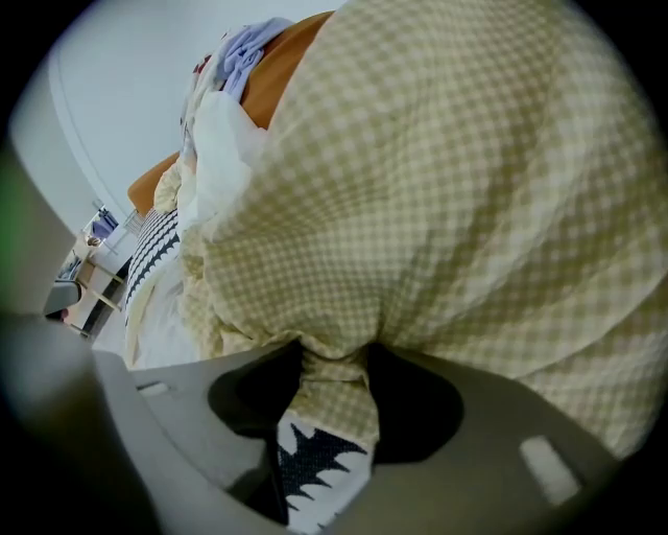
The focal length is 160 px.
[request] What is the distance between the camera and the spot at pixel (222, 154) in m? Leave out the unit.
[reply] 0.158
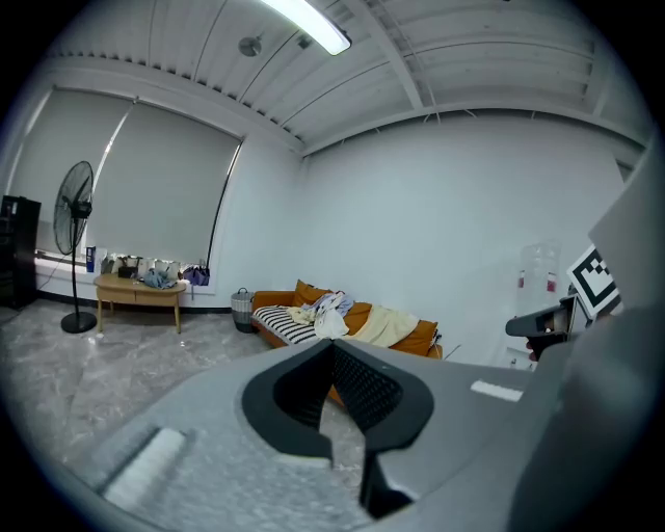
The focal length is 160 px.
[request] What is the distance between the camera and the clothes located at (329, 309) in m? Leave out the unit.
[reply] 1.348
